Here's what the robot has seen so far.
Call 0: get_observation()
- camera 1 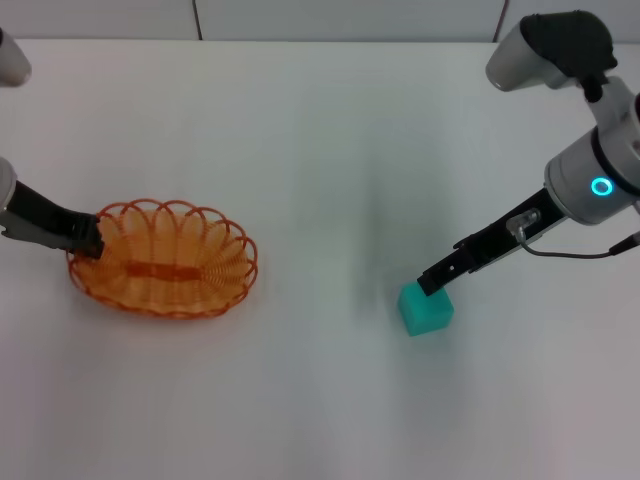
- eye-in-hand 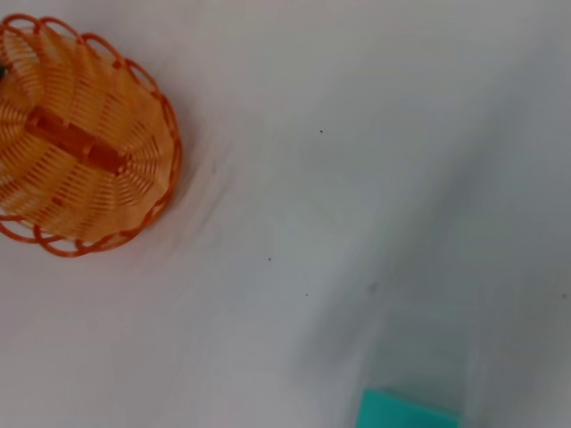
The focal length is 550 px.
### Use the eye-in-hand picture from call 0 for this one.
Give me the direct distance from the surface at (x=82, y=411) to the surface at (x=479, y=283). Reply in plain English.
My estimate is 174 mm.

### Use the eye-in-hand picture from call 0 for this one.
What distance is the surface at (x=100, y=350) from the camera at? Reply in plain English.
It's roughly 242 mm from the lens.

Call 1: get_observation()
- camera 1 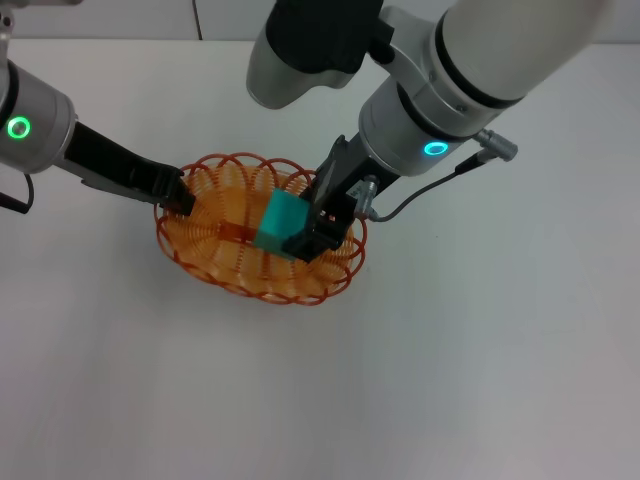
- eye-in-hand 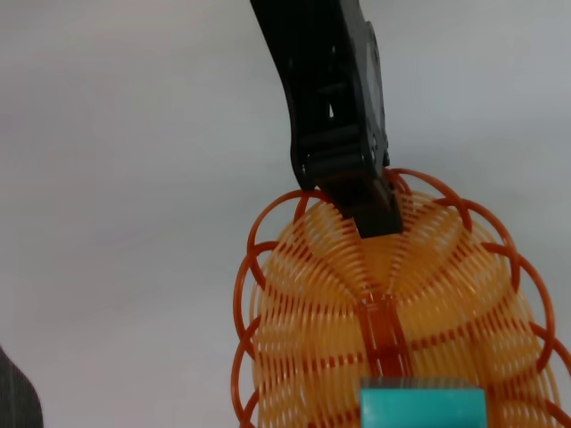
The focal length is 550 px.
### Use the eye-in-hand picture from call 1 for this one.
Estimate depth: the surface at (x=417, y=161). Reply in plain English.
374 mm.

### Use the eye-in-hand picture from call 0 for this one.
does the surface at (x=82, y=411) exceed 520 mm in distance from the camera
No

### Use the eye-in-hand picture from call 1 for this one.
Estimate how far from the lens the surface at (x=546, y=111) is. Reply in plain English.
Its depth is about 371 mm.

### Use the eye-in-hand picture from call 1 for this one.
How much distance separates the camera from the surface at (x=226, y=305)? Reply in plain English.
371 mm.

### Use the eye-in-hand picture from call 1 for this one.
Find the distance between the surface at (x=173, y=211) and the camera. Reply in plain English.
402 mm.

